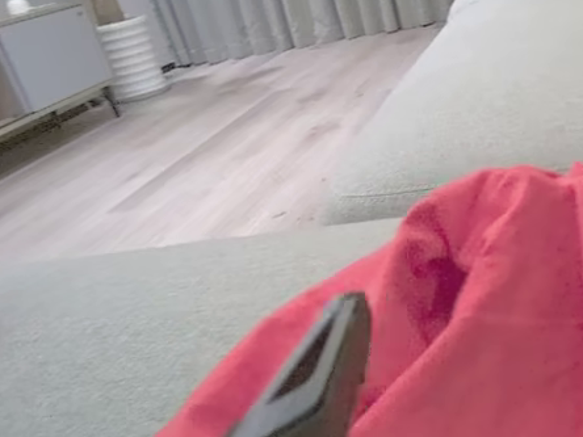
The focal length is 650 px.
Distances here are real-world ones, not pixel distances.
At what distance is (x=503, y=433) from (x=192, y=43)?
4.243m

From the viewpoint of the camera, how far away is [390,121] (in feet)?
2.462

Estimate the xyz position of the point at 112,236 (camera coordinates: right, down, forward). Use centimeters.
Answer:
(-42.3, 5.0, 180.8)

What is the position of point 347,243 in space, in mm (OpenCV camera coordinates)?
(36, 16, 435)

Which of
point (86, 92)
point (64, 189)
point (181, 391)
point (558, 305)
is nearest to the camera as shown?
point (558, 305)

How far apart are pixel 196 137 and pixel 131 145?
30.0cm

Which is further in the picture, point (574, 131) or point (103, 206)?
point (103, 206)

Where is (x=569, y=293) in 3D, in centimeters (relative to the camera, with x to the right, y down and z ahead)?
(8.3, 2.3, 18.5)

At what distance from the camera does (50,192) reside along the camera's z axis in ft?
7.875

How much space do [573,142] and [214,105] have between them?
2553 millimetres

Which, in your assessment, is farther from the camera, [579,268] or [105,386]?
[105,386]

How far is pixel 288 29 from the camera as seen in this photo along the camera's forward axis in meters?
4.000

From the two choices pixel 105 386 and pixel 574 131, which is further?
pixel 574 131

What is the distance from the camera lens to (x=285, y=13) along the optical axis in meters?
3.960

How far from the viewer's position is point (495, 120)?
0.640 m

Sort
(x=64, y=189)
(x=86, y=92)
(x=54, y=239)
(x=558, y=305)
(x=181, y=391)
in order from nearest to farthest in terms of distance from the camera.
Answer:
(x=558, y=305) → (x=181, y=391) → (x=54, y=239) → (x=64, y=189) → (x=86, y=92)

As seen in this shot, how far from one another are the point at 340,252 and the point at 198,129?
2.302 metres

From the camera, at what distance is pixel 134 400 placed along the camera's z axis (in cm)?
33.1

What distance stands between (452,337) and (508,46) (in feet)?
2.639

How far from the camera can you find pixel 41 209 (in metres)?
2.218

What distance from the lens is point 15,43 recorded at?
9.294 ft

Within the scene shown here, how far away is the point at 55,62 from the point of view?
2.993 meters

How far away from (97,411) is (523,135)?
441 mm
